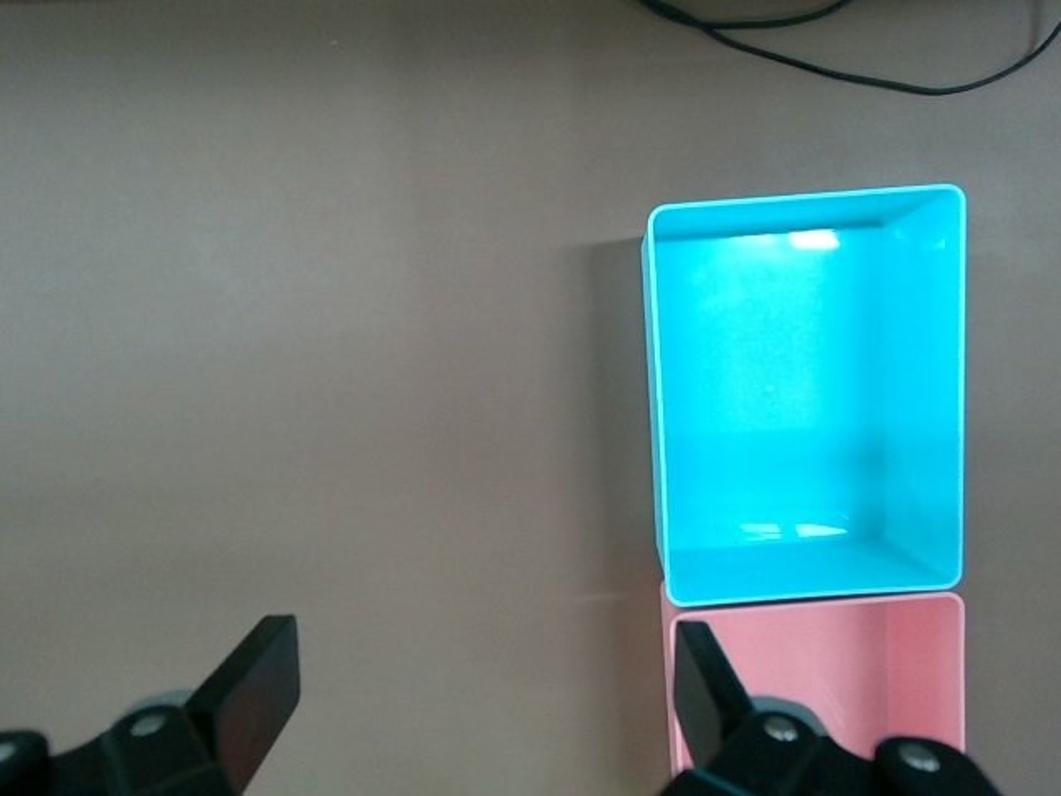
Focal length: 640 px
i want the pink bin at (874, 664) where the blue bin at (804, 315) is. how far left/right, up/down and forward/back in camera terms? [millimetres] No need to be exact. 80 millimeters to the left / 332 millimeters up / 27 millimeters back
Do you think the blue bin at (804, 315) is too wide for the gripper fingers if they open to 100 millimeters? yes
